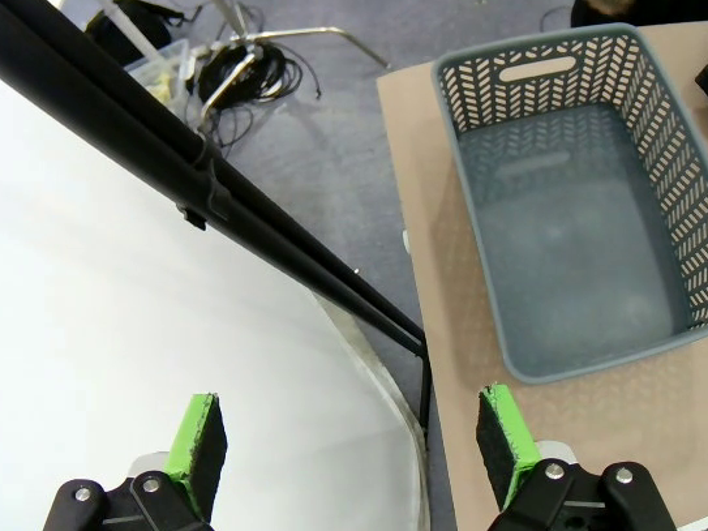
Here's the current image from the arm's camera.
Between point (x=567, y=312) and point (x=94, y=182), the greater distance from the camera belongs to point (x=94, y=182).
The camera is separated from point (x=386, y=362) by 142.5 cm.
Point (x=567, y=312) and point (x=386, y=362) are 102.8 cm apart.
In camera coordinates, point (x=67, y=59) has a depth of 19.8 cm.
As for point (x=460, y=402) and point (x=324, y=232), the farther away is point (x=324, y=232).
Judging by eye, point (x=493, y=264) is 46.9 cm from the camera.
From point (x=94, y=182) to point (x=324, y=232) it is 93.0 cm.
